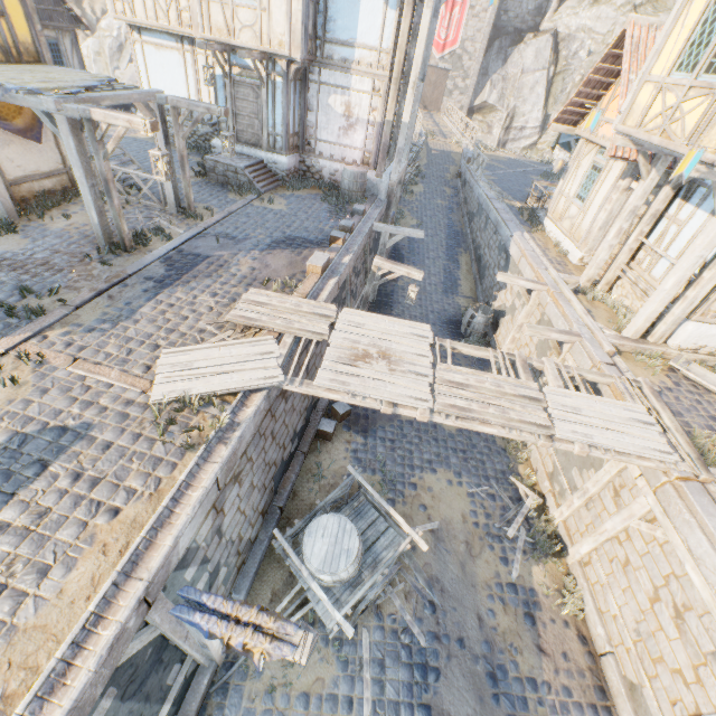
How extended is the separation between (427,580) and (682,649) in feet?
13.0

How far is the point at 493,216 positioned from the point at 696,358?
9597 millimetres

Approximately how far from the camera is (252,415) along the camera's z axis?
5613 mm

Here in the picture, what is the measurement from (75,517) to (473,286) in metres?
16.1

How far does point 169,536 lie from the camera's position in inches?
165

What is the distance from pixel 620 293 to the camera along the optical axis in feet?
34.8

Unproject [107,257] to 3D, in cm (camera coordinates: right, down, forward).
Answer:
(-594, -238, 851)

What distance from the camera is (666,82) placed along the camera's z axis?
24.3ft

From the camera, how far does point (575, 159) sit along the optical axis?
13.7 m

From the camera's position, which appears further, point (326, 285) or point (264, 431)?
point (326, 285)

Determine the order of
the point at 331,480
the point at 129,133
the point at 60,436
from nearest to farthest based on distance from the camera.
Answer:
the point at 60,436 < the point at 331,480 < the point at 129,133

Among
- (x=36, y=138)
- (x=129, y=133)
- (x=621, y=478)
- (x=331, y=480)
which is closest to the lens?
(x=621, y=478)

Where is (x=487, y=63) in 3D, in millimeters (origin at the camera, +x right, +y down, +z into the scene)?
(14336, -32706, 39719)

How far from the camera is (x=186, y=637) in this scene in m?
4.89

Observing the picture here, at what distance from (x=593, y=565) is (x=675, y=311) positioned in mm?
5961

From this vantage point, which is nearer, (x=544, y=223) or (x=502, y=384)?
(x=502, y=384)

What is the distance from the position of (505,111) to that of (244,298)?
149ft

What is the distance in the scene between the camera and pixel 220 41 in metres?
12.1

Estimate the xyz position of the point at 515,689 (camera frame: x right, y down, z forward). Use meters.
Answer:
(2.73, 5.77, 6.22)

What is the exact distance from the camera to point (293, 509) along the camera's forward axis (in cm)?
800

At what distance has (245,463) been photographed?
6180mm

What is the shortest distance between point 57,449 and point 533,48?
52311 mm

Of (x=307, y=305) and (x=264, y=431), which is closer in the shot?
(x=264, y=431)
